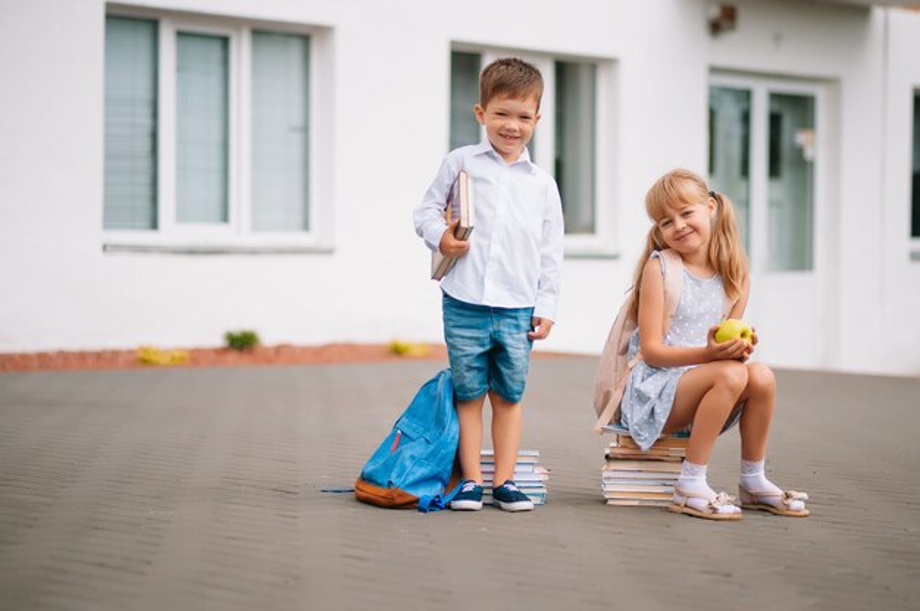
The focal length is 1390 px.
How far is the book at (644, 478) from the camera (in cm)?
556.6
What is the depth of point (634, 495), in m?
5.562
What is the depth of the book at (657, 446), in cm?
550.4
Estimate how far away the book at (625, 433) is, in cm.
550.4
